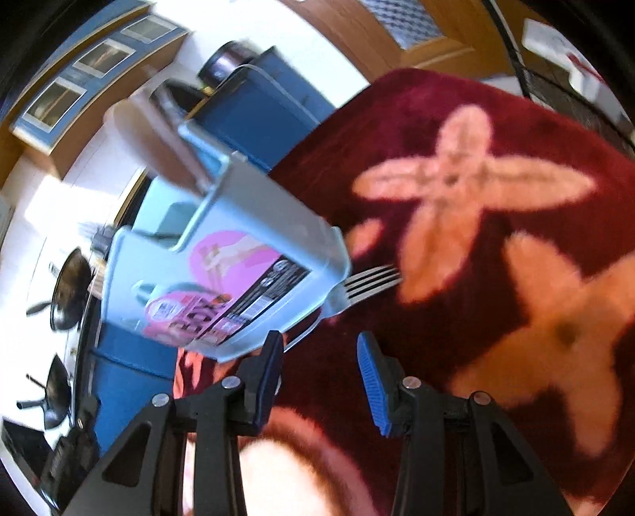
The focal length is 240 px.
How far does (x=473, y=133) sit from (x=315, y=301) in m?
0.174

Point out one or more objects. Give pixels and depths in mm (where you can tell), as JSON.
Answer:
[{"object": "red plush cloth", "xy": [516, 119]}, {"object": "thin steel fork", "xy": [371, 280], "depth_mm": 144}, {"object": "pale-blue plastic utensil box", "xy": [238, 262], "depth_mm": 133}]

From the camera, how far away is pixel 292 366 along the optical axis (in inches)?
6.27

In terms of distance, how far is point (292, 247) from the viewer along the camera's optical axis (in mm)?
138

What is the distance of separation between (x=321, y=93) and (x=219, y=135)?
834 millimetres

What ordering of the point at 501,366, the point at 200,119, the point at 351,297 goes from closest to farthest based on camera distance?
the point at 501,366
the point at 351,297
the point at 200,119

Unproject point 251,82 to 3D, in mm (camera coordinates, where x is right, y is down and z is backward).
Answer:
(-311, -899, -840)

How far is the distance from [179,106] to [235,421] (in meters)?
1.217

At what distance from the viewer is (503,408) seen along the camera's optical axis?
0.205 feet

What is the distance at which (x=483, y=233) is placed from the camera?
0.342 ft

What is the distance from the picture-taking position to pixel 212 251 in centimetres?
12.3

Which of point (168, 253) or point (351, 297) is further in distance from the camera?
point (351, 297)

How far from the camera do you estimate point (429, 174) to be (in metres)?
0.148

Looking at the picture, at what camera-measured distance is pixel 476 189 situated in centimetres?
11.7

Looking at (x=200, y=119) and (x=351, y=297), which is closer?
(x=351, y=297)

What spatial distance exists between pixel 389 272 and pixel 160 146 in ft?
0.440

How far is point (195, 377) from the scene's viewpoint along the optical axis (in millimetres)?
278

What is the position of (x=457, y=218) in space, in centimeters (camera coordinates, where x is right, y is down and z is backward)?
(8.0, -3.3, -12.0)
